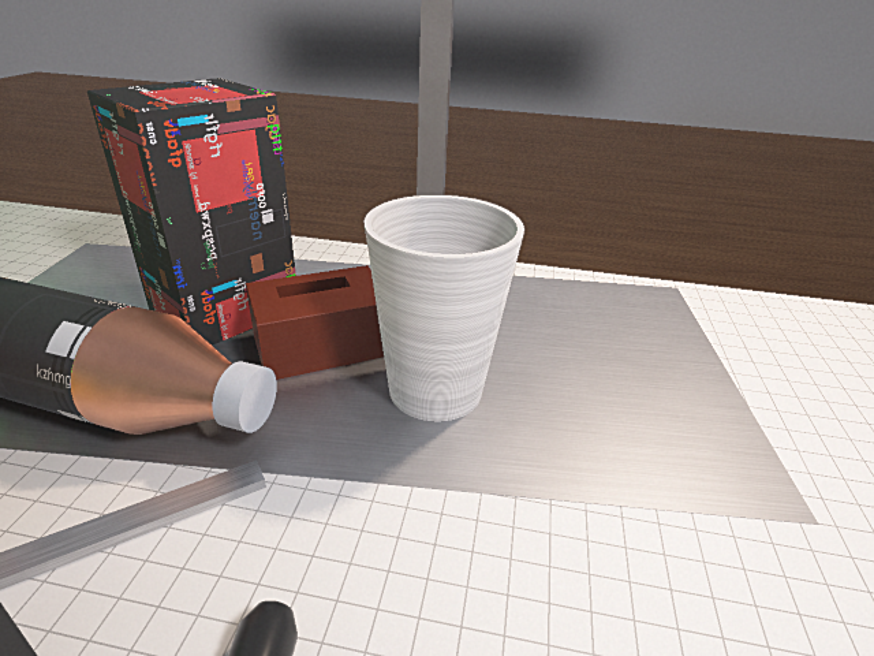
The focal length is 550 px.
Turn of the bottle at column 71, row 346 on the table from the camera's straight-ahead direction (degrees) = 75
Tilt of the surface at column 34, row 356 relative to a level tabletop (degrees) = 54
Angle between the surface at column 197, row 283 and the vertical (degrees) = 0
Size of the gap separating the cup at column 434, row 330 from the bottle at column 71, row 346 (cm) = 5.4
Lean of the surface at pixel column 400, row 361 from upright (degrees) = 7
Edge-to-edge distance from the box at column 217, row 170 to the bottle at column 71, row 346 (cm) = 2.2
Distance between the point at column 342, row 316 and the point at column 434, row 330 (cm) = 7.7
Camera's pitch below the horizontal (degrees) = 33
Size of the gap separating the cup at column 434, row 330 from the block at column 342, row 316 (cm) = 1.1
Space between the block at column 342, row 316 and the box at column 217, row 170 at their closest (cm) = 0.8
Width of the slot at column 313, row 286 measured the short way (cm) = 1.4
